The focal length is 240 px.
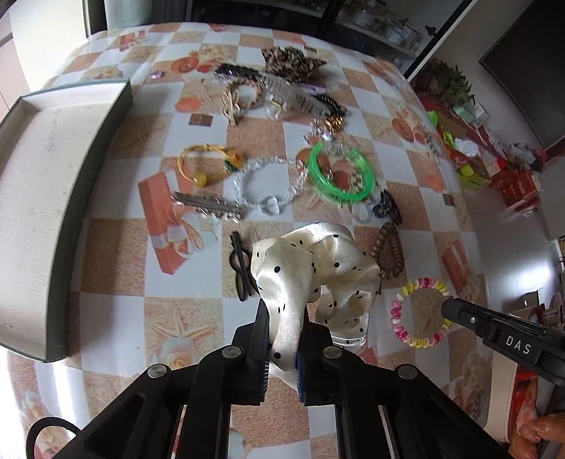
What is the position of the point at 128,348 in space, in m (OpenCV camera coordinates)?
(-0.120, 0.090, 0.143)

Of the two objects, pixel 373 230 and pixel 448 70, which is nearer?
pixel 373 230

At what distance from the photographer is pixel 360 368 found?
0.068 metres

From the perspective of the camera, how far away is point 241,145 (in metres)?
0.240

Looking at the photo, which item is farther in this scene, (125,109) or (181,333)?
(125,109)

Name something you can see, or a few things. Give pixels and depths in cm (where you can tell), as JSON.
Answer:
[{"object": "green bangle", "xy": [339, 171]}, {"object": "table", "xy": [264, 140], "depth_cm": 25.0}]

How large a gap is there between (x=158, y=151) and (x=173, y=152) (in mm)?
17

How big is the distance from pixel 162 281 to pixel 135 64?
33.1 cm

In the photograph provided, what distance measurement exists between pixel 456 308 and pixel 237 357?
18.9 cm

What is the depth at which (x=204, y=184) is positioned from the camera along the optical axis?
20.8 cm

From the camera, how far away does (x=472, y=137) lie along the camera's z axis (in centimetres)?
110.6

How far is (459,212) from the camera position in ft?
0.978

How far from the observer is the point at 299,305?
9.0 cm

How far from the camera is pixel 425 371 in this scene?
0.200m

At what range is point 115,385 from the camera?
12.6cm

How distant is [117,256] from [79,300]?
0.179 ft

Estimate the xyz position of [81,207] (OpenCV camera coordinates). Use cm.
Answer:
(-17.9, -2.2, 16.0)
